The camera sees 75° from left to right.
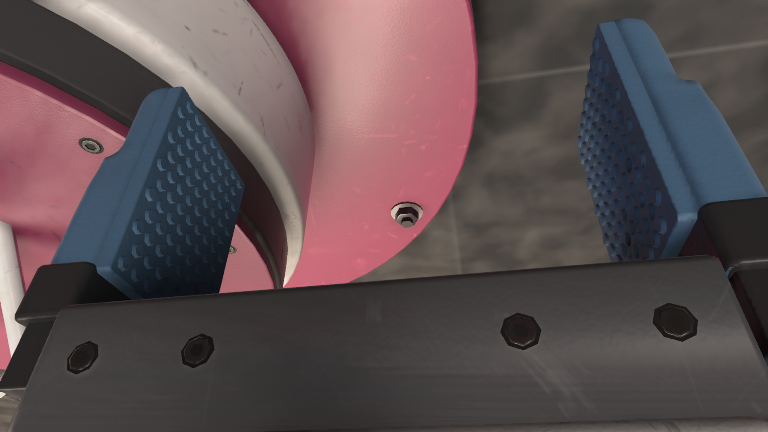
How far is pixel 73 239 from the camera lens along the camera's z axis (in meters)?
0.096

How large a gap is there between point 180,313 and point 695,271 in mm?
70

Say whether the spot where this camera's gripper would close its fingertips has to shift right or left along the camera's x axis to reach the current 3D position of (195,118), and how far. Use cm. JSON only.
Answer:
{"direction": "left", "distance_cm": 4.9}

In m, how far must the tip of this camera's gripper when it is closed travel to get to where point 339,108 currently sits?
0.197

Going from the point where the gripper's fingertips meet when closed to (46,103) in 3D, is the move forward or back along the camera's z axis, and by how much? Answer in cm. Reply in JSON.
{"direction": "forward", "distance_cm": 4.2}

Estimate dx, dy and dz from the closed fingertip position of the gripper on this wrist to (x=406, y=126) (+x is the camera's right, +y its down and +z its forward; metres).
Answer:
(0.013, -0.033, 0.201)

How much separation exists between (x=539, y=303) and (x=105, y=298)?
7.7 centimetres

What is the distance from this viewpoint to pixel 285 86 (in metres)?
0.279

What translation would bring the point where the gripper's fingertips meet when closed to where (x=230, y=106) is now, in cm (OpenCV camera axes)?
(-7.1, -2.4, 9.6)

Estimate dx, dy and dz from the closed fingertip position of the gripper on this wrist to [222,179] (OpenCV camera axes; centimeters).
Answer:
(-4.6, 1.5, 0.8)

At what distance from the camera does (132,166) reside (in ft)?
0.346

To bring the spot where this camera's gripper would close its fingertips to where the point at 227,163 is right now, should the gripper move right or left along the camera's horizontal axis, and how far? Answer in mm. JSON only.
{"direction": "left", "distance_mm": 45}

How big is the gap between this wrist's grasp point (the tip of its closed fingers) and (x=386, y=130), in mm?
207

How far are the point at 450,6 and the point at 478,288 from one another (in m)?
0.230

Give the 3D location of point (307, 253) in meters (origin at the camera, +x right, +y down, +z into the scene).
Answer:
(-0.070, 0.034, 0.457)

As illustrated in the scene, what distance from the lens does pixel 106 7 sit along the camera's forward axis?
7.42 inches

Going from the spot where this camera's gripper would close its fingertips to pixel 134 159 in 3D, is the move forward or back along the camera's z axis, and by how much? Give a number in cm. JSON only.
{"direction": "back", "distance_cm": 2.2}

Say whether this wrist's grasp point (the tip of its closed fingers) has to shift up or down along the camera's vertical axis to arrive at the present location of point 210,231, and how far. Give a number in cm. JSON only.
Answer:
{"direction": "down", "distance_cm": 2.9}

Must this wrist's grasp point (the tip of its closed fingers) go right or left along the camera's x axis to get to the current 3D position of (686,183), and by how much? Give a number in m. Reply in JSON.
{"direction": "right", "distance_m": 0.046}

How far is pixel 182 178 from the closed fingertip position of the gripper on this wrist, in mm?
53
